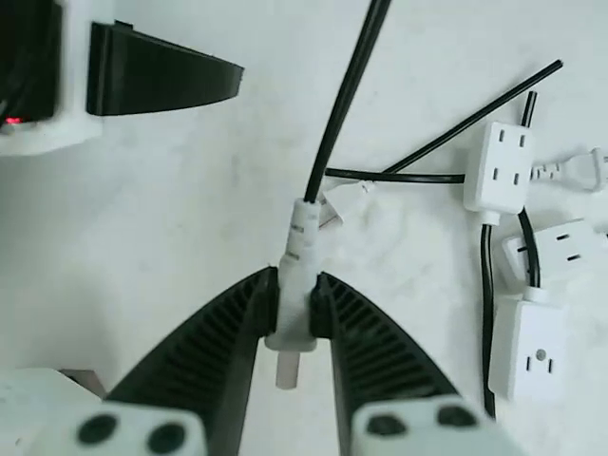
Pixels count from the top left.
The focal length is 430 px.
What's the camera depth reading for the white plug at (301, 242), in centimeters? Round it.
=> 13 centimeters
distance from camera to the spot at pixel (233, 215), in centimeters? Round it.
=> 28 centimeters
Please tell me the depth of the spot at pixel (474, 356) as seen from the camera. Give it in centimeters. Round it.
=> 24 centimeters
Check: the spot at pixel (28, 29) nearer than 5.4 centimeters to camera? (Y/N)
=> N
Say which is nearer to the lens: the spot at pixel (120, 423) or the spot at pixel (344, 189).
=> The spot at pixel (120, 423)
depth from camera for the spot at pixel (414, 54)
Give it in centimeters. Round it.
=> 31 centimeters
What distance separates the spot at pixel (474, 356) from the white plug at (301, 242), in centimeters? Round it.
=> 16 centimeters
